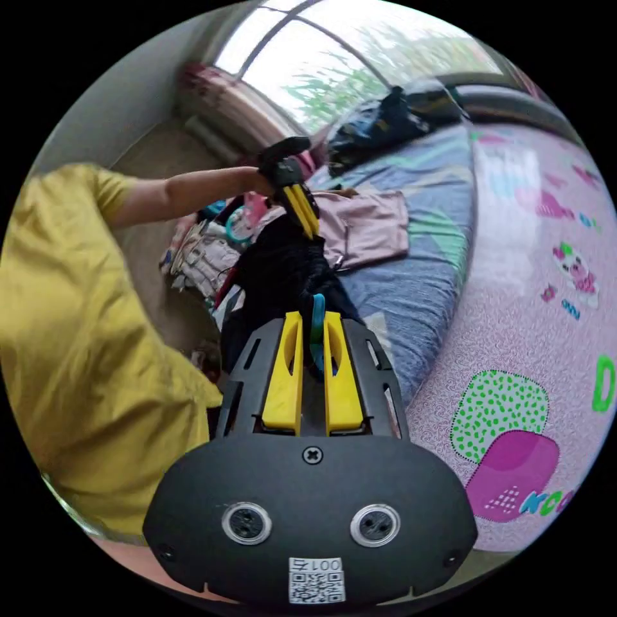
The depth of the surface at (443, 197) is 11.3 inches.
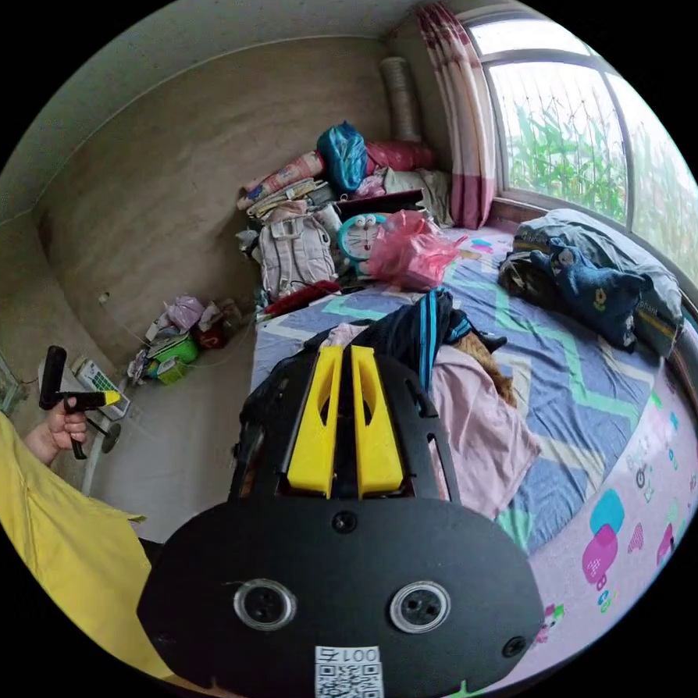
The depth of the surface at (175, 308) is 72.7 inches.
